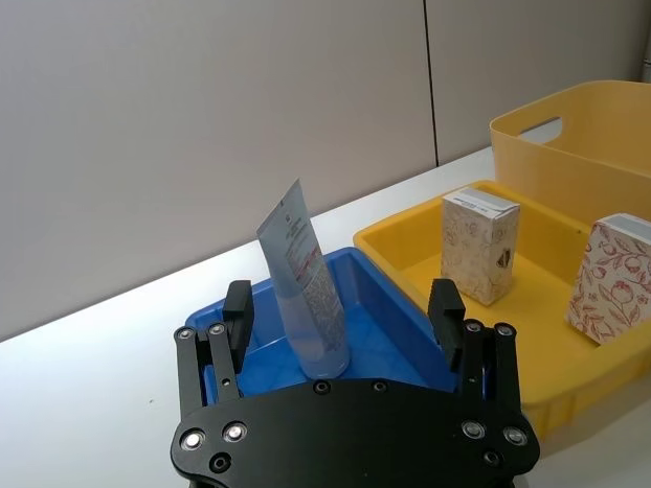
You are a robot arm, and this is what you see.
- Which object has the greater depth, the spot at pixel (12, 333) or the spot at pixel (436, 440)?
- the spot at pixel (12, 333)
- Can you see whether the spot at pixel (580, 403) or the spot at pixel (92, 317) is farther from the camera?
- the spot at pixel (92, 317)
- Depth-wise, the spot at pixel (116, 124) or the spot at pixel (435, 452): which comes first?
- the spot at pixel (435, 452)
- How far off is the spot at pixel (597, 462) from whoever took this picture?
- 26.8 centimeters
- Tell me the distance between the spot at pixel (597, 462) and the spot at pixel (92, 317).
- 52.2 centimeters
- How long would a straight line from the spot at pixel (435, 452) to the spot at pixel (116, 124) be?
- 45.7 centimeters
